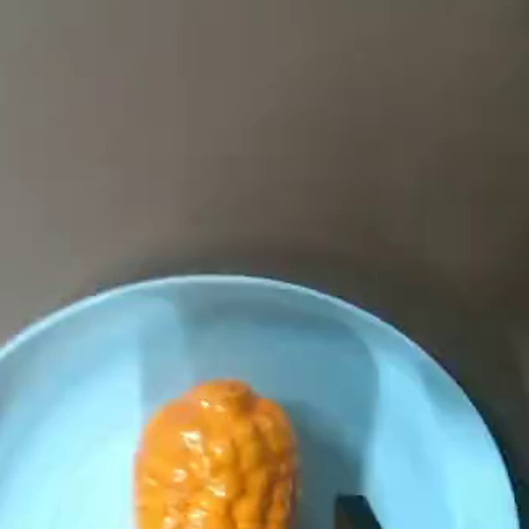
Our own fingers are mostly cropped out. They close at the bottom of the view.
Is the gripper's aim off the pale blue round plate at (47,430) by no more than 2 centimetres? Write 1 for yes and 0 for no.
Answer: 0
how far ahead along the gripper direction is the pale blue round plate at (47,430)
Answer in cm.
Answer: 3.7 centimetres
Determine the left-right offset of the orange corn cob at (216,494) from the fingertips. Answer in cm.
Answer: 1.2 centimetres right
